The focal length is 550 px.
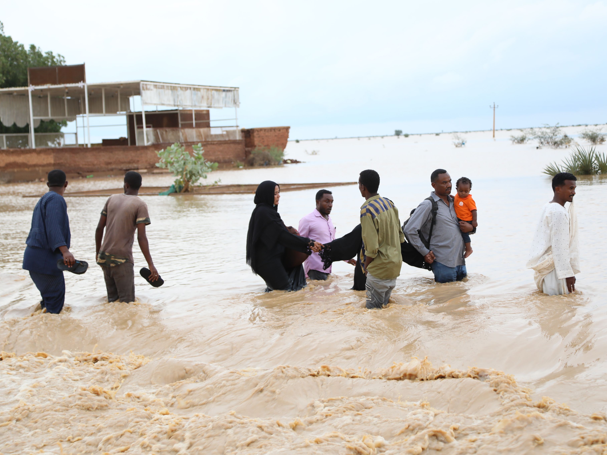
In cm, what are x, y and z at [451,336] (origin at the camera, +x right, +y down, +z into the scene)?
(126, 93, 470)

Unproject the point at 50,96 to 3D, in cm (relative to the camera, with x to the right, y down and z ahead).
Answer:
(-1502, -779, 3315)

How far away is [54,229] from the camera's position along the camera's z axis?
5.73 metres

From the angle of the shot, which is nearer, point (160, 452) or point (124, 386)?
point (160, 452)

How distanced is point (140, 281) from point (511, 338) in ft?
17.1

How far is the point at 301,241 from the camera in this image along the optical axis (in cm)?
633

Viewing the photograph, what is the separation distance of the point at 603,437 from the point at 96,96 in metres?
35.9

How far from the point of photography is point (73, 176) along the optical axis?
28.9 meters

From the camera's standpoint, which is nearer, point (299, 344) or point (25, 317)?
point (299, 344)

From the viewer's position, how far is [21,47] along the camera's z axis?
116ft

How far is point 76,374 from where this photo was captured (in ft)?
14.7

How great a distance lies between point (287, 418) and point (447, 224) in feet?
12.0

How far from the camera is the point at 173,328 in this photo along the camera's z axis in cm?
560

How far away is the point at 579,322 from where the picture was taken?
189 inches

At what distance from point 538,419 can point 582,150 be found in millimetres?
30634

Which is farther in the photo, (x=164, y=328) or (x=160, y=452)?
(x=164, y=328)

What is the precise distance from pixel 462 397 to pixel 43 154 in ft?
95.8

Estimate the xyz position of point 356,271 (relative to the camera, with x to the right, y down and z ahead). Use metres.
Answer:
(0.63, 0.53, 6.65)

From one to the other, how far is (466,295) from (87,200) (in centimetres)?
1746

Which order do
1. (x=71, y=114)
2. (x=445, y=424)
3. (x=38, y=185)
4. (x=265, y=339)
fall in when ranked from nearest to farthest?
(x=445, y=424), (x=265, y=339), (x=38, y=185), (x=71, y=114)

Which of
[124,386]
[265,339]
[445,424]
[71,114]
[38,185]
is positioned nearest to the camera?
[445,424]

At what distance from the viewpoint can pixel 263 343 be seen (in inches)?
197

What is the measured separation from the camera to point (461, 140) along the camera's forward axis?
65.3 metres
